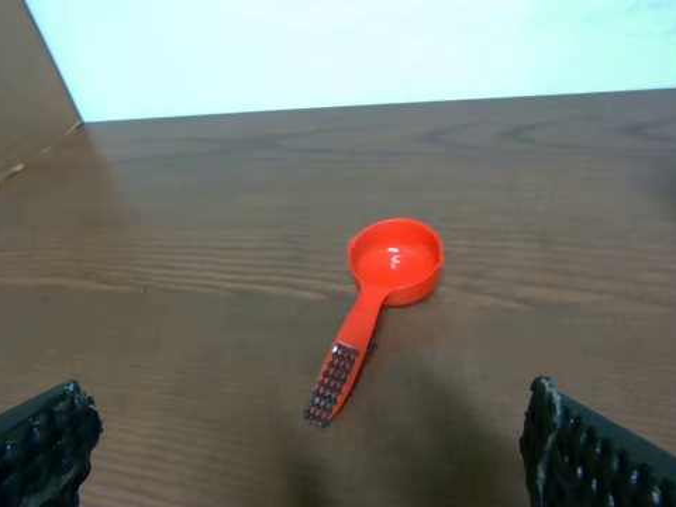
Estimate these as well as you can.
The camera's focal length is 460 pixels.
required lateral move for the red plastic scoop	Right
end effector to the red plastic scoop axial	0.23 metres
